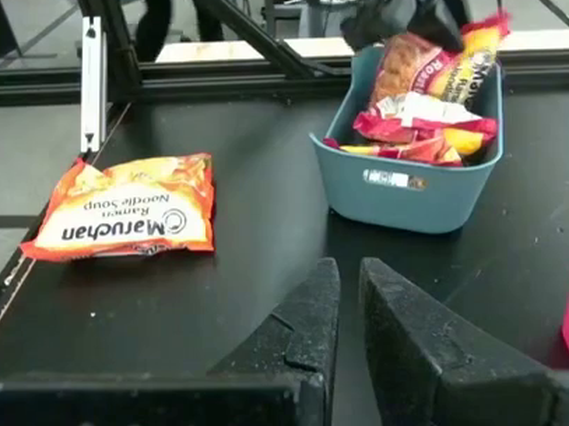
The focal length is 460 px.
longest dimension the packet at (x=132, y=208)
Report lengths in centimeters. ~12.7 cm
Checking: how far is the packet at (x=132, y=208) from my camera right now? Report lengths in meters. ~0.358 m
